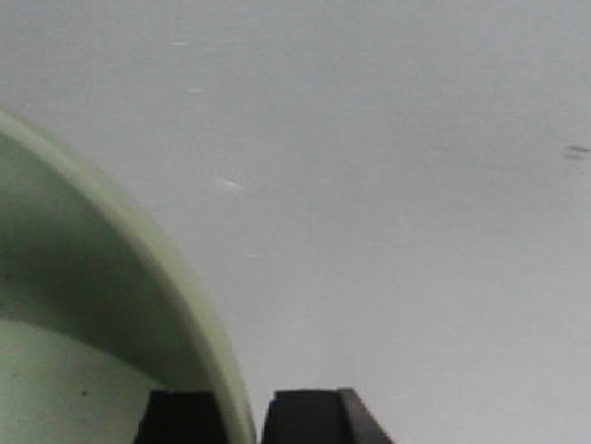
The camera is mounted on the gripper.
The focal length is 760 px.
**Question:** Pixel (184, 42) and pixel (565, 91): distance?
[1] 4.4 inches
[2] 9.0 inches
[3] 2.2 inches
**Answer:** [1] 4.4 inches

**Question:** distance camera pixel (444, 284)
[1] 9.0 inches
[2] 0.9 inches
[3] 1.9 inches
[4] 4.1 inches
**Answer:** [1] 9.0 inches

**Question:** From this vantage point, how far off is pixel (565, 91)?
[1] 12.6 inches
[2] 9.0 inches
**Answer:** [2] 9.0 inches

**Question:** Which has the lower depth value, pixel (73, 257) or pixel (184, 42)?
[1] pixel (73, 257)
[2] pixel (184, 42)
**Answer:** [1] pixel (73, 257)

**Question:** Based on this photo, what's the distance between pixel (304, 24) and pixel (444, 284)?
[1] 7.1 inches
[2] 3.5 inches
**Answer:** [2] 3.5 inches

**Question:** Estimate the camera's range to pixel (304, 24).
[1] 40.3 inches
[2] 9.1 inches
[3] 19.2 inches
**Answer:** [2] 9.1 inches

